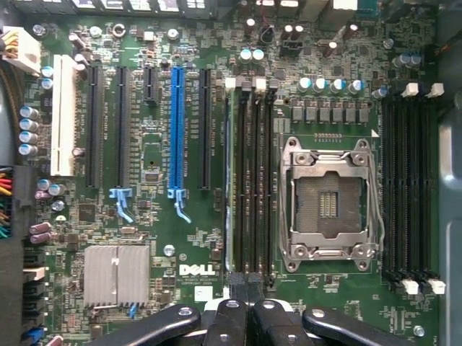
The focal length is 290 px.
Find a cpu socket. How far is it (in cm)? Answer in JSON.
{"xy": [331, 206], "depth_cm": 22.2}
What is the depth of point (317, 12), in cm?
21.4
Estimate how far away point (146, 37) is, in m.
0.218
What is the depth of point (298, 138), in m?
0.224
